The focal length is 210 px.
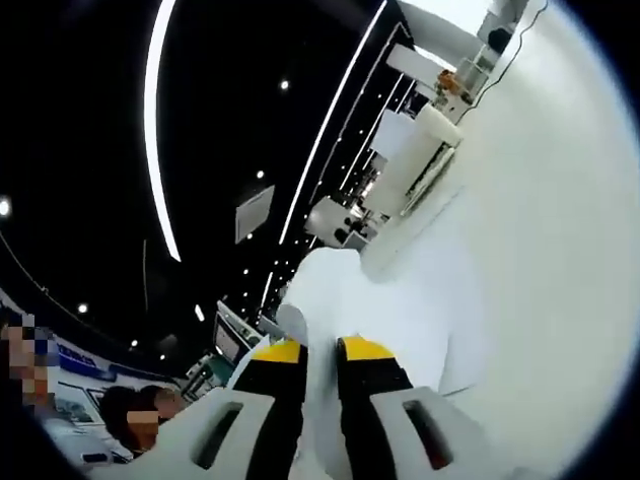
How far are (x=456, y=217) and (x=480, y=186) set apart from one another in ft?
0.199

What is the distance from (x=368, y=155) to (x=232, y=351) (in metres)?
5.614

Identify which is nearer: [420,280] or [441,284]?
[441,284]

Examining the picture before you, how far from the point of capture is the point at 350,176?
5585 mm

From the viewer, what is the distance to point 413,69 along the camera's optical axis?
11.644 ft

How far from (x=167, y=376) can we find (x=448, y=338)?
5.836m

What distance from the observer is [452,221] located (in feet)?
0.901

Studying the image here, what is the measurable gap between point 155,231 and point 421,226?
2887 mm

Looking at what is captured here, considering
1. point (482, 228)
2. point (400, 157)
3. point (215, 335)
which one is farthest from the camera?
point (215, 335)

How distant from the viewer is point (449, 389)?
95 millimetres

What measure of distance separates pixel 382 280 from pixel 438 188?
0.889ft

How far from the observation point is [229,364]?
1.400 metres

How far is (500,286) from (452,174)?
1.255 ft

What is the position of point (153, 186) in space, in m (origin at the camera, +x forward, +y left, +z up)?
(1.468, 1.509, 0.493)

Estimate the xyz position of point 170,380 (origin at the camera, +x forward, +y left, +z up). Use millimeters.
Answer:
(3302, 3532, -3289)

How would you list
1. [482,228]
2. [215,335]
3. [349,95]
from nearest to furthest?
[482,228] < [215,335] < [349,95]

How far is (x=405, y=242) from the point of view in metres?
0.486

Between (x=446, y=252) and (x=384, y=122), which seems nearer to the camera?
(x=446, y=252)

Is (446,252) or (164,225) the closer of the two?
(446,252)

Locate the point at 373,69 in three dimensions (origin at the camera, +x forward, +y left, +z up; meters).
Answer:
(3.871, -1.297, 4.160)

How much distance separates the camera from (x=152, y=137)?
1159mm

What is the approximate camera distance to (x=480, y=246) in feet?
0.563

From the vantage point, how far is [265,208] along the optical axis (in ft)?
12.245
